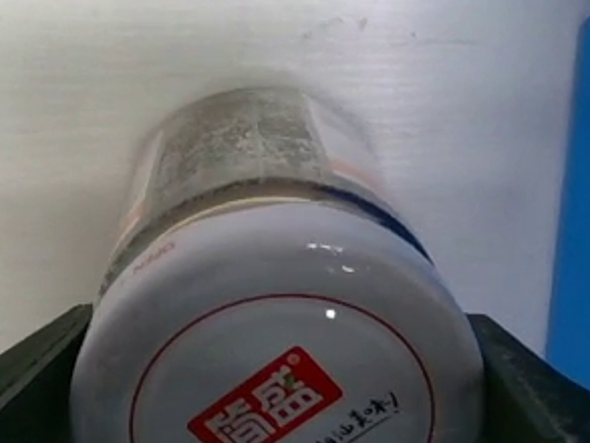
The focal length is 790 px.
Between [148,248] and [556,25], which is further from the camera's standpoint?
[556,25]

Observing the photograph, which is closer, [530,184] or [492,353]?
[492,353]

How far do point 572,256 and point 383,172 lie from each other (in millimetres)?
54

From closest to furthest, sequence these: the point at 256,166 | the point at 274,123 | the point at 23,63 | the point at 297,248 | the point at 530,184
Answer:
the point at 297,248 → the point at 256,166 → the point at 274,123 → the point at 23,63 → the point at 530,184

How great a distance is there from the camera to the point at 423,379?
112 mm

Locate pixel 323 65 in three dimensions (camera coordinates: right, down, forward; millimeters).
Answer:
(7, -38, 193)

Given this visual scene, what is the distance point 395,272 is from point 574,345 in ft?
0.38

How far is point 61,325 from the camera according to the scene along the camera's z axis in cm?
13.5

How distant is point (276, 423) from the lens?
0.11 meters

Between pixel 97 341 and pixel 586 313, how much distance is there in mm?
133

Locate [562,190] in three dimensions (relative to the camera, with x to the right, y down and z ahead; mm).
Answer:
(73, -8, 212)

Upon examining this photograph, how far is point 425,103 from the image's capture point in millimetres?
199

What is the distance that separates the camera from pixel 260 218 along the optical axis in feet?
0.36

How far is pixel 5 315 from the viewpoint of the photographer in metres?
0.21

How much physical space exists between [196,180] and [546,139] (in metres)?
0.12

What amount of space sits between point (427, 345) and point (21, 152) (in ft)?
0.40

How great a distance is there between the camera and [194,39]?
0.613 feet

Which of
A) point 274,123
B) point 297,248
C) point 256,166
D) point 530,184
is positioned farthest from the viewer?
point 530,184

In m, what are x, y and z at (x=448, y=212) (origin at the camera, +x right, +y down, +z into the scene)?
(0.041, -0.002, 0.211)

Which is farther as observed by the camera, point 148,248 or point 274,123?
point 274,123

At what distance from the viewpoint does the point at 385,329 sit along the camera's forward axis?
0.357ft

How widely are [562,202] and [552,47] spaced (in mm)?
42

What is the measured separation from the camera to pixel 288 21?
0.616 feet
